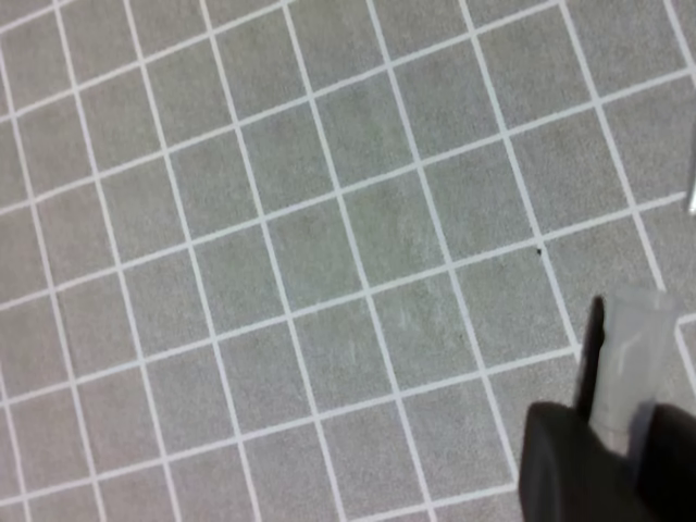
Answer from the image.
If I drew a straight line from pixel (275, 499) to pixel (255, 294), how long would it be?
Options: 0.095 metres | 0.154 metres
0.095 metres

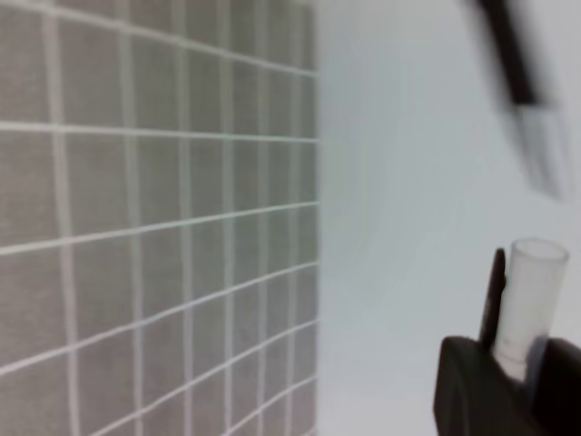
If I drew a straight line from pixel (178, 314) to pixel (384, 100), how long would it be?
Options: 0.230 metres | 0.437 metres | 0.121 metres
0.230 metres

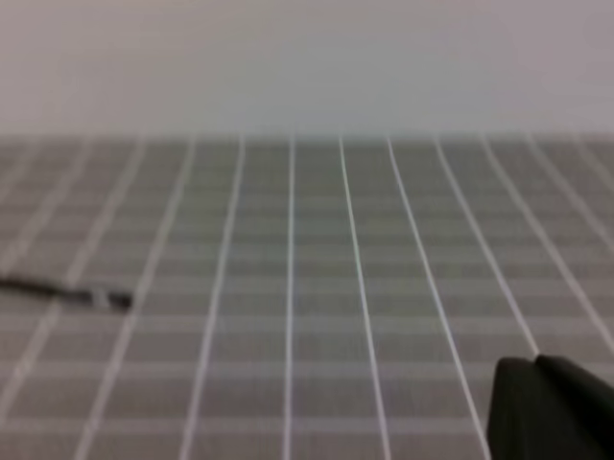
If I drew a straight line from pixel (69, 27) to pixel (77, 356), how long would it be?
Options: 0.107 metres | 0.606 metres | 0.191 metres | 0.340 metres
0.340 metres

